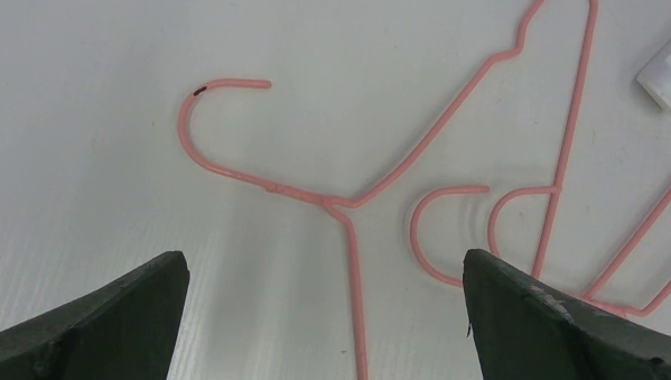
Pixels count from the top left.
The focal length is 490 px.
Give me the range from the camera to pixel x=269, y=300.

Pixel x=269, y=300 sits about 24.8 centimetres away.

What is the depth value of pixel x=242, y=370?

I'd say 23.9 centimetres.

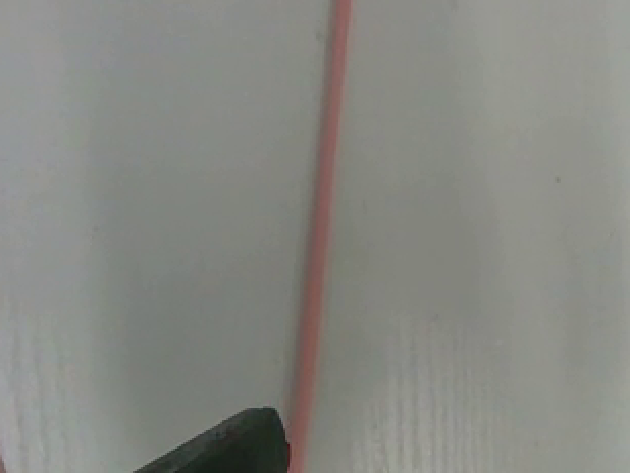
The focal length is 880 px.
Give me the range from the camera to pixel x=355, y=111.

Pixel x=355, y=111 sits about 26.5 centimetres away.

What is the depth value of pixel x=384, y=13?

I'd say 27.0 centimetres.

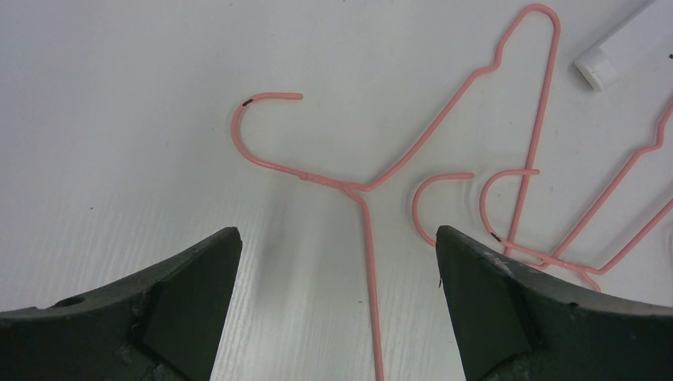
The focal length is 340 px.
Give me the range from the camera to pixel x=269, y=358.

Pixel x=269, y=358 sits about 22.0 centimetres away.

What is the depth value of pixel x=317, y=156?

I'd say 24.4 centimetres.

